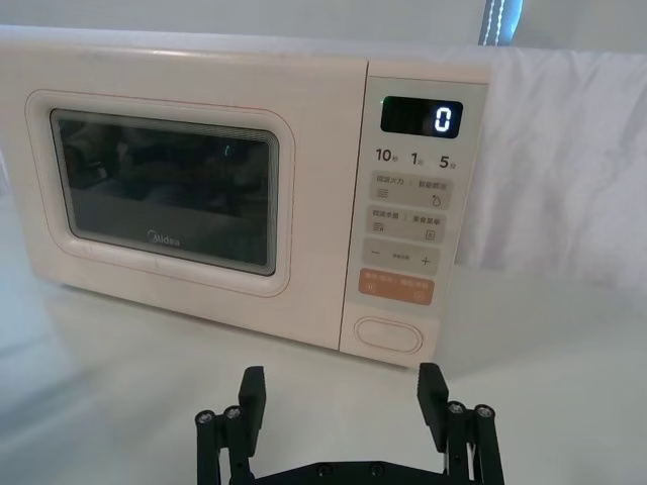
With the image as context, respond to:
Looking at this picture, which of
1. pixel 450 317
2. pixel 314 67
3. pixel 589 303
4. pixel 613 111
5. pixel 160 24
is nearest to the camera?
pixel 314 67

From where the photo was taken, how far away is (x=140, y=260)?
388 mm

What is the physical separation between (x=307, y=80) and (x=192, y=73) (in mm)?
90

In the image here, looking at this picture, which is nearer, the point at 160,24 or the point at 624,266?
the point at 624,266

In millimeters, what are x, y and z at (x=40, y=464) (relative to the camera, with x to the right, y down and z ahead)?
(-179, 140, 251)

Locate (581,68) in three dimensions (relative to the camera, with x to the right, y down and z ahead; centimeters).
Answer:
(36.1, -24.7, 55.0)

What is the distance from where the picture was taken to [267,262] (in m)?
0.348

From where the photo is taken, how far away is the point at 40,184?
0.377 meters

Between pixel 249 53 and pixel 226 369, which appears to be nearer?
pixel 249 53

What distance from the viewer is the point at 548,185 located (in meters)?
0.607

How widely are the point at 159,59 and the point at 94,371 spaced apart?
25.7 cm

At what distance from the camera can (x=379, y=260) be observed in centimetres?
31.4

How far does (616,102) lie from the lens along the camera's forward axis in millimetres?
553

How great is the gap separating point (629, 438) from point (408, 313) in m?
0.194

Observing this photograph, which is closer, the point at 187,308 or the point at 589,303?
the point at 187,308

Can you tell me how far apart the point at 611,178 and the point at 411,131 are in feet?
1.572

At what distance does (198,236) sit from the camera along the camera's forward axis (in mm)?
360

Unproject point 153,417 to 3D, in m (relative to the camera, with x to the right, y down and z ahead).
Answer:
(-0.125, 0.127, 0.290)

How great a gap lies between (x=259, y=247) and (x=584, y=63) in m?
0.530

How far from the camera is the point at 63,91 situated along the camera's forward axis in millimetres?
338

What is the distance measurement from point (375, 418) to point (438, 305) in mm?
100

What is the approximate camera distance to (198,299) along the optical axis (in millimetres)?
383

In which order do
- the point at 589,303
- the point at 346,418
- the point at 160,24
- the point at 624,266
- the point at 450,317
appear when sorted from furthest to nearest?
the point at 160,24
the point at 624,266
the point at 589,303
the point at 450,317
the point at 346,418
